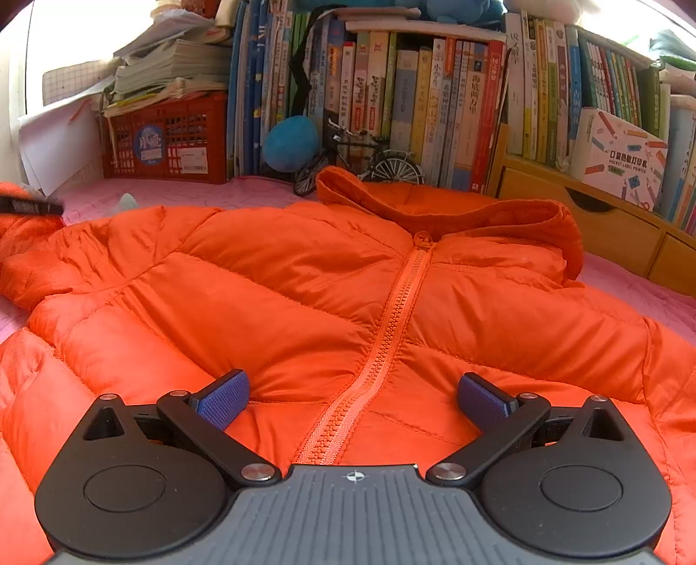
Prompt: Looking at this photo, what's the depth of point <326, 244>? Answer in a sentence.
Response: The depth is 19.3 cm.

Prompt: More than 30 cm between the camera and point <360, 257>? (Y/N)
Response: N

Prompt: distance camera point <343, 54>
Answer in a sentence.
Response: Its depth is about 32.4 cm.

